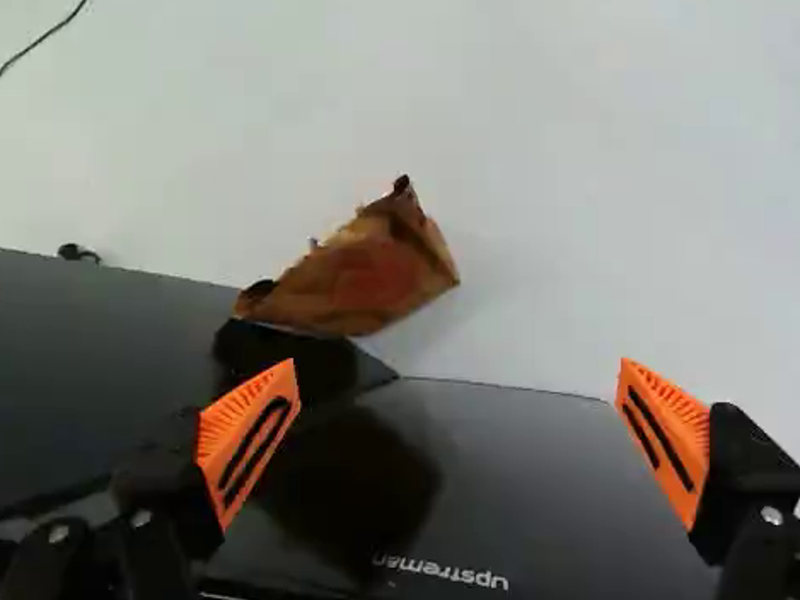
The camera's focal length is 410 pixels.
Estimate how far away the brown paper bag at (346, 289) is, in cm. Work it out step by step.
True span ≈ 35.2 cm
Opposite edges: (294, 327), (435, 226)
Span in the image = √((435 - 294)² + (327 - 226)²) = 173 px
Depth = focal length · true span / span in the image = 410 · 35.2 / 173 = 83.4 cm
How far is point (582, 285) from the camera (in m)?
0.945
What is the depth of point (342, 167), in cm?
109.0
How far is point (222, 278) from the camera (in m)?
1.085
